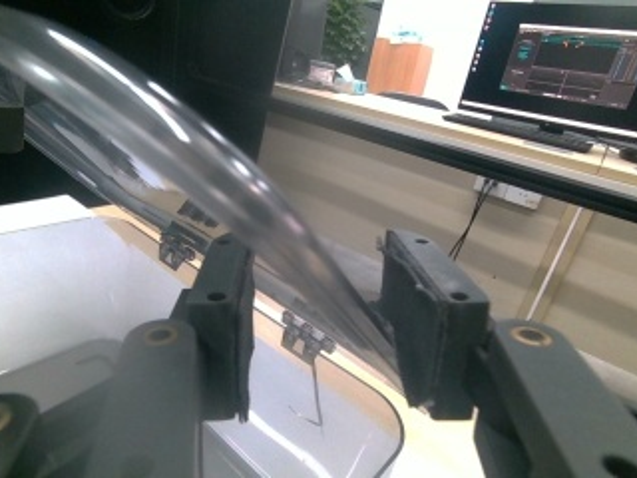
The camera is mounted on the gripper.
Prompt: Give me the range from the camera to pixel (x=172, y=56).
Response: ~1354 mm

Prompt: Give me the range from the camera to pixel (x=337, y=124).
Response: ~1100 mm

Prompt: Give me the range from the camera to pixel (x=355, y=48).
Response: ~4013 mm

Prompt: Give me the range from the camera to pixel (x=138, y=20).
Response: ~1320 mm

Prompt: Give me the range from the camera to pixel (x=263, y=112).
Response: ~1233 mm

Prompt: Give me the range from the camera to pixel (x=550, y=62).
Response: ~1427 mm

